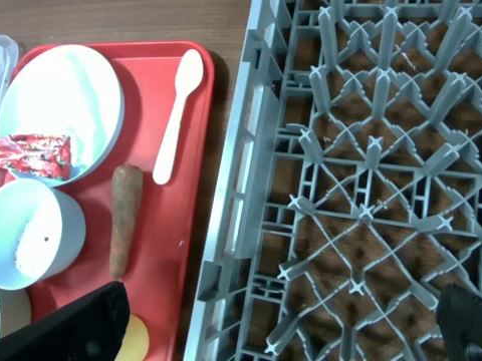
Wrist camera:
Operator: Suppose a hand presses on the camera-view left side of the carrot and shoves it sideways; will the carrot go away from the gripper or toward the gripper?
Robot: toward the gripper
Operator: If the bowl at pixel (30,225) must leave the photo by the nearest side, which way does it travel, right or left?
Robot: left
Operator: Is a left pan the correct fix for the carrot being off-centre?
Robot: yes
